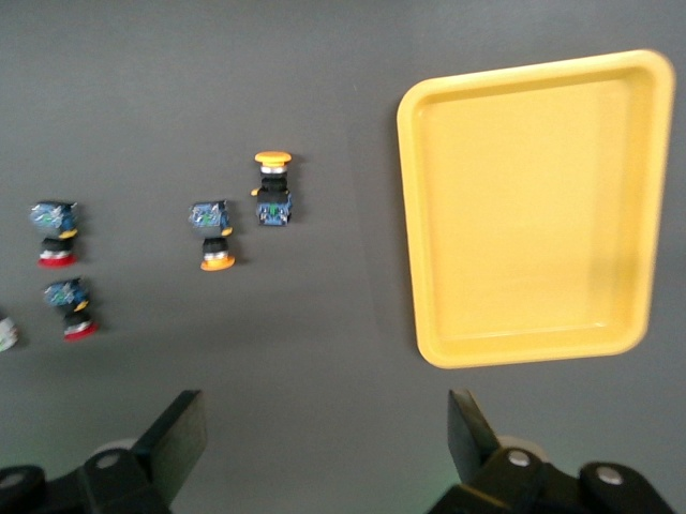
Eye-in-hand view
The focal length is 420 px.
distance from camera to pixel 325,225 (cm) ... 49.5
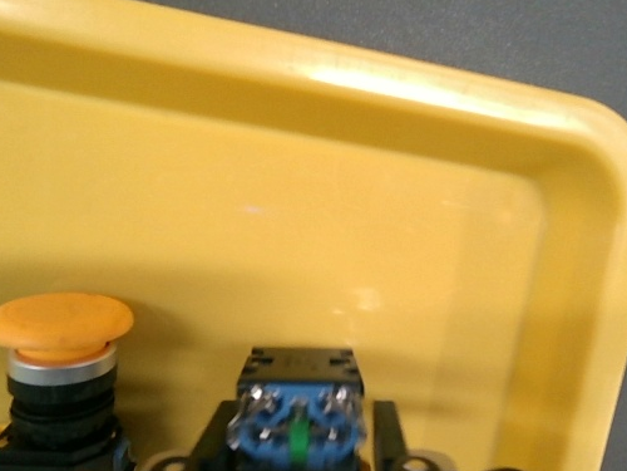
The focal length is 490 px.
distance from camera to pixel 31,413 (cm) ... 13.6
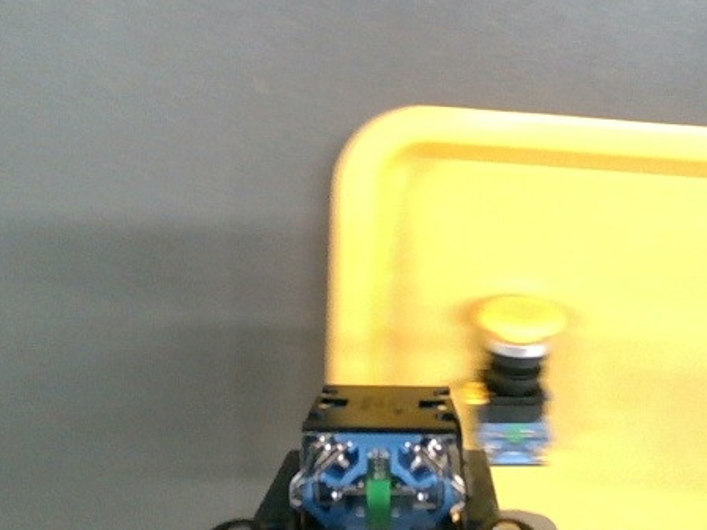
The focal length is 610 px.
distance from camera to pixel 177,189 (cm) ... 29.8
